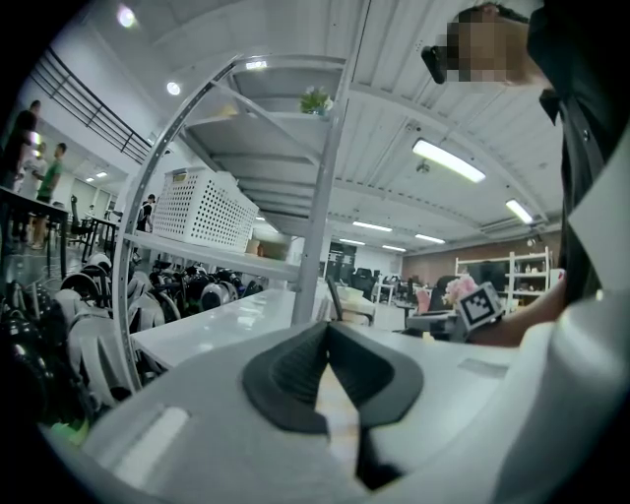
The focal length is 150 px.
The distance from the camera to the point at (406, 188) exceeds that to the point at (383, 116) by 1.40 meters.
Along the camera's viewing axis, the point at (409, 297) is 4.76 meters out.
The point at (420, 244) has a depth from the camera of 4.54 meters.
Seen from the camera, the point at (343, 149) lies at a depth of 2.12 meters.
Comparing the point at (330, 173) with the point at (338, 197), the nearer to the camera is the point at (330, 173).
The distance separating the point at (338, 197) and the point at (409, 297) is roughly 4.21 meters.
